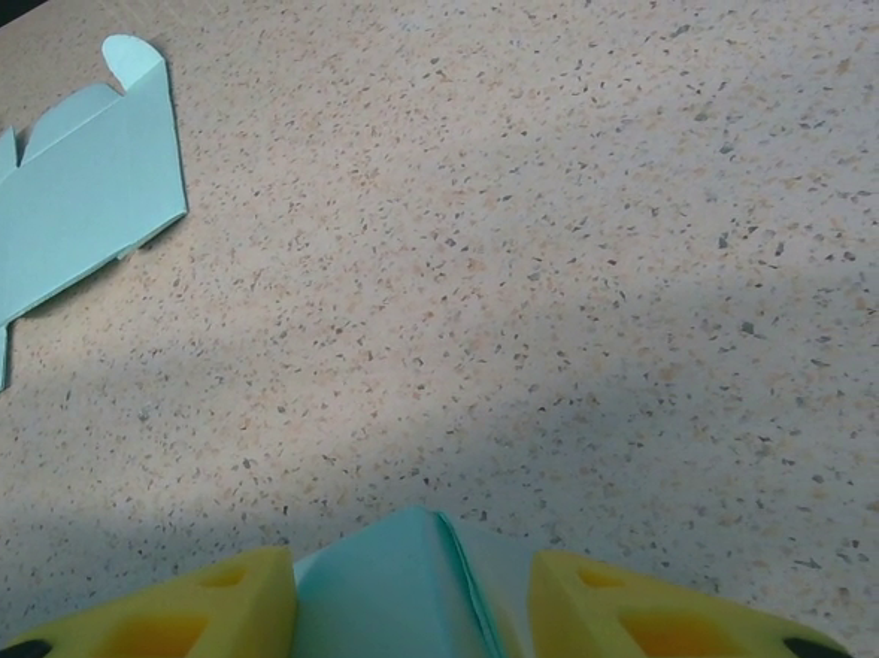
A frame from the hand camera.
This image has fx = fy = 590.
[INFO] jaw alignment to the box near (402, 612) (cm; positive means right and down): (-0.2, 0.5)
[INFO] the box near (402, 612) distance from viewpoint (cm): 9.4
